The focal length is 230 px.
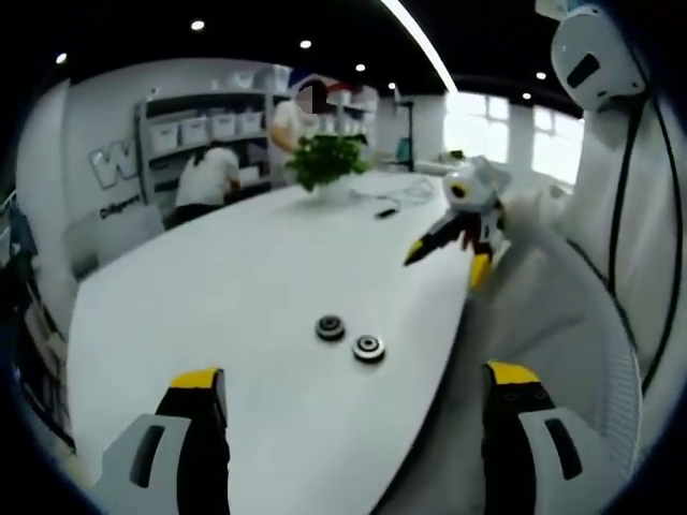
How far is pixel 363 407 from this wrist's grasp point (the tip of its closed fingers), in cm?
15.2

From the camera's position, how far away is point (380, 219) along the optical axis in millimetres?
770

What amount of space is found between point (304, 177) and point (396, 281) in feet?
2.161

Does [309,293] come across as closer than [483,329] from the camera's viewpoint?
No

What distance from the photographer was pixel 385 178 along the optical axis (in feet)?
5.172

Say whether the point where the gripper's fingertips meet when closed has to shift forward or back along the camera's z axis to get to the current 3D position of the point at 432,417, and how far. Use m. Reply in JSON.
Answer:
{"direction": "forward", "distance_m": 0.090}

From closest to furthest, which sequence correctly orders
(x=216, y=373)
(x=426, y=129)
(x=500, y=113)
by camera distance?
(x=216, y=373), (x=500, y=113), (x=426, y=129)

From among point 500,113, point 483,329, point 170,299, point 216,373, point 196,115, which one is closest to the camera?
point 216,373

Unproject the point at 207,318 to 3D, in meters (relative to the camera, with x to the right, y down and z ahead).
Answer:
(-0.258, 0.099, 0.352)

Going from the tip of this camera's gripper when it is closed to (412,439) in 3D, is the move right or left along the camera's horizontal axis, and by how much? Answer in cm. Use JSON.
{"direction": "right", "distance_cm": 6.4}

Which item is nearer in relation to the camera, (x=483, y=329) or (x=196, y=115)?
(x=483, y=329)

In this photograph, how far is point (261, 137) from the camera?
2473 millimetres

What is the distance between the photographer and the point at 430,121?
425.2 cm

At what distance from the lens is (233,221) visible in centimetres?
84.9

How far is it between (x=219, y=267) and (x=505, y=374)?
594 mm

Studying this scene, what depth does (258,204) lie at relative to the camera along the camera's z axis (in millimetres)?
1073

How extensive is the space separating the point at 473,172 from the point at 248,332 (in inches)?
16.47

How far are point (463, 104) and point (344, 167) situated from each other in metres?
4.939

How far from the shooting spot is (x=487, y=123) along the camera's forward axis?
357.3 centimetres

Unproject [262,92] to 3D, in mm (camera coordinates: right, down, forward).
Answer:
(-961, -1898, 1877)

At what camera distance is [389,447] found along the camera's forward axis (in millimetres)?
177

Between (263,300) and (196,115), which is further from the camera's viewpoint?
(196,115)

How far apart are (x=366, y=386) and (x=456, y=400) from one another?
0.114 meters

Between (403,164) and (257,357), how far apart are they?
2.157m

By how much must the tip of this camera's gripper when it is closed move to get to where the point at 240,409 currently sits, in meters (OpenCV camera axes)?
(-0.134, 0.117, 0.097)

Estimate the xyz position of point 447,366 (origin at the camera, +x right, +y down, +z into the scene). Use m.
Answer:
(0.140, 0.147, 0.283)

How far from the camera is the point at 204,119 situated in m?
1.538
